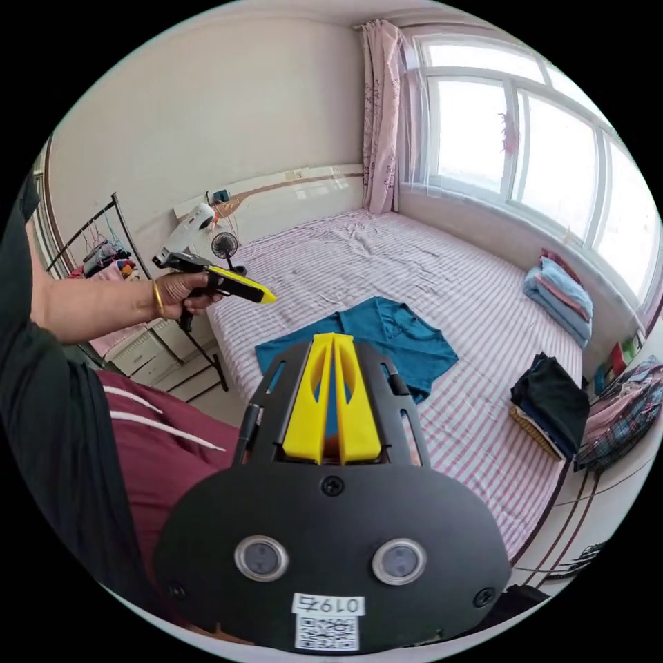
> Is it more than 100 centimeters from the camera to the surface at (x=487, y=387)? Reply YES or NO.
NO.
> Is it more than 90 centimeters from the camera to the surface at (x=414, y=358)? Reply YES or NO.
NO.
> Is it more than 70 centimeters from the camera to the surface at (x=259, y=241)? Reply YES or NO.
YES.
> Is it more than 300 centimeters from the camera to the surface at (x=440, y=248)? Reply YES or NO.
NO.
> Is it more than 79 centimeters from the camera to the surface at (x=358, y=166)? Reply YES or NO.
YES.
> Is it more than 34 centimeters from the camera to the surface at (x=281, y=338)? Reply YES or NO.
YES.
